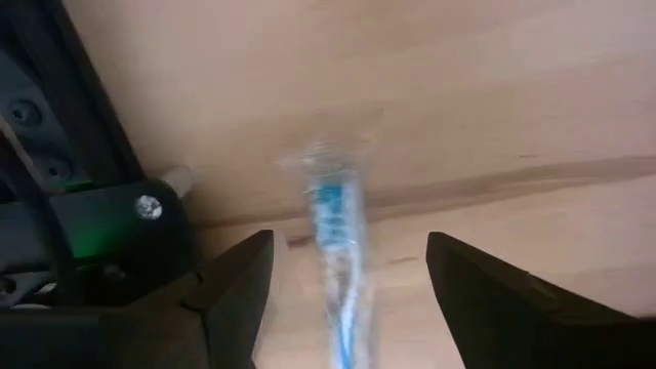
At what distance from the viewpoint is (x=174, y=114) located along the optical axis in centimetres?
13.4

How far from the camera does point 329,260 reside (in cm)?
15.9

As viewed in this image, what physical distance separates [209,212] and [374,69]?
96 mm

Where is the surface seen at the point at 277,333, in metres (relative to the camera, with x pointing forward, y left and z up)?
(0.185, 0.026, -0.082)

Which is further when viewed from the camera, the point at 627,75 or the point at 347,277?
the point at 347,277

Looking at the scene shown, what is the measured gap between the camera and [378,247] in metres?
0.155

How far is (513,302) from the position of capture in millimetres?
65

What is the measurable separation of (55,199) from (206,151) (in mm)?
58

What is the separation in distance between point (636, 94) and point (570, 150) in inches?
1.05

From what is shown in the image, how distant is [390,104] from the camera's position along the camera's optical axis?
0.126 metres

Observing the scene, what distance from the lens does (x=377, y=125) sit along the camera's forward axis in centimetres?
13.0

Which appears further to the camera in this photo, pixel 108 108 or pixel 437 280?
pixel 108 108

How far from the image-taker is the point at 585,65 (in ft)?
0.378

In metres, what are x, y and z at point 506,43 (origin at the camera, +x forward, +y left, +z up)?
(0.114, -0.063, 0.050)

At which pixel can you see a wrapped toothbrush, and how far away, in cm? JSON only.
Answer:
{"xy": [333, 236], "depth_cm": 15.1}

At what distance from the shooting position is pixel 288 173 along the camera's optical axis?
14.2 cm

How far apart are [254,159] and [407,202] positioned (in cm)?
6.8

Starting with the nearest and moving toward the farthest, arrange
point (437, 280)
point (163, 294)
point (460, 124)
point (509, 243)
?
point (163, 294) < point (437, 280) < point (460, 124) < point (509, 243)
